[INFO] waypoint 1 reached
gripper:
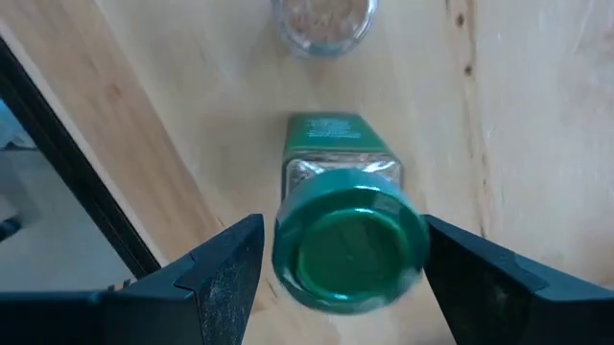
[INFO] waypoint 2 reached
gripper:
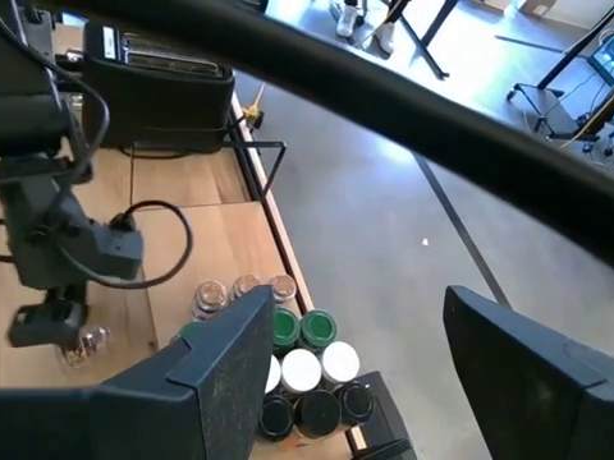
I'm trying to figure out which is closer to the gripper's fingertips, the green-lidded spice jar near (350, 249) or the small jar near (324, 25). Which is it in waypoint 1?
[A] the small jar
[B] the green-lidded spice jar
[B]
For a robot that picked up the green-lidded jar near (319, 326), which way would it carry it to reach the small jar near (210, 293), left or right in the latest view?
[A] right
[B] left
[B]
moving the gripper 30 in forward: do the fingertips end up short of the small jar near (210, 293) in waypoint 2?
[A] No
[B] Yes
[A]
